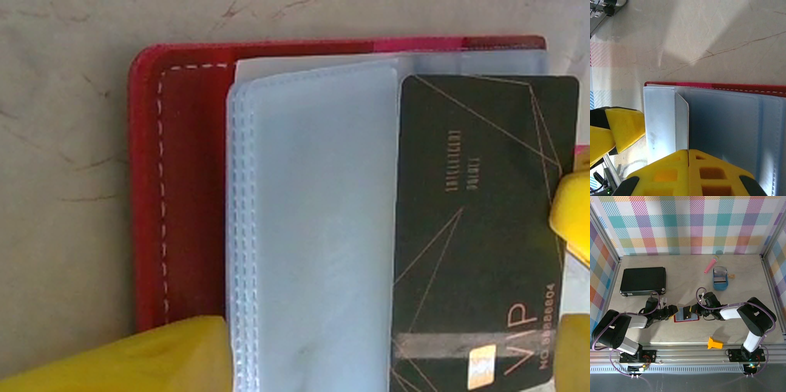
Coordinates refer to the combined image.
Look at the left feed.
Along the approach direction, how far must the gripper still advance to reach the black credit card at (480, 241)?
5.1 cm.
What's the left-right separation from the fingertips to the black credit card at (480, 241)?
2.2 cm to the right.
